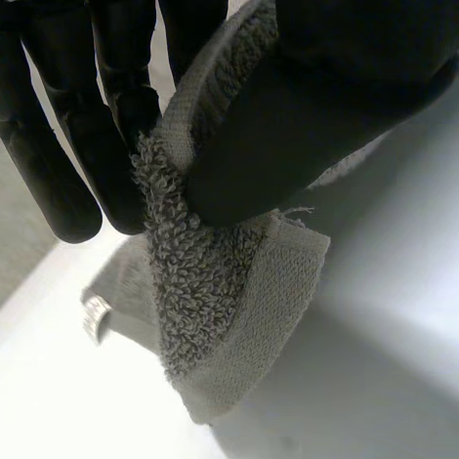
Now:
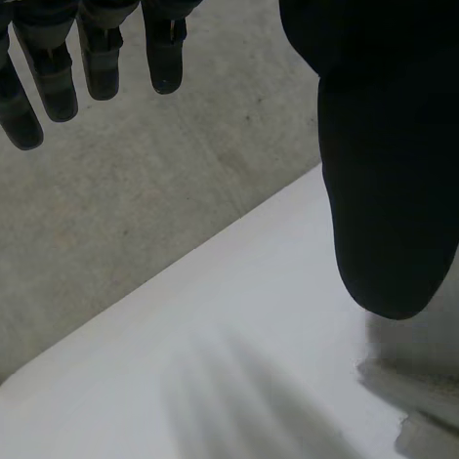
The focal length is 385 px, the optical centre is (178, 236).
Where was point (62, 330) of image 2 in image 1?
[11, 283]
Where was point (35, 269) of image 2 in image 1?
out of view
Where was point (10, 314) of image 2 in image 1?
out of view
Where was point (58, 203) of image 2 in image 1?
out of view
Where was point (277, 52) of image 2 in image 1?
out of view
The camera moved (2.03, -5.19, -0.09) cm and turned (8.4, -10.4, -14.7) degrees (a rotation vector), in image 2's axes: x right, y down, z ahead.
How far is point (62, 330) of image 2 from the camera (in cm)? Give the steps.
Match in image 1: (11, 283)
Lens distortion: small
With the camera's turn undone = (11, 283) rotated by (-8.4, 10.4, 14.7) degrees = (73, 302)
Parallax in y = 302 - 330 = -28 px
Pixels from centre = 302 - 236 = 66 px
Depth = (focal length * move down - pixels from centre * move ahead) / parallax = (385 * (-5.19) - 66 * (-0.09)) / (-28) = (-1998.15 - (-5.94)) / (-28) = -1992.21 / (-28) = 71.2 cm
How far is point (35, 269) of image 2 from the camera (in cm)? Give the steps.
Match in image 1: out of view, so can't triangulate
Estimated depth: about 68.2 cm
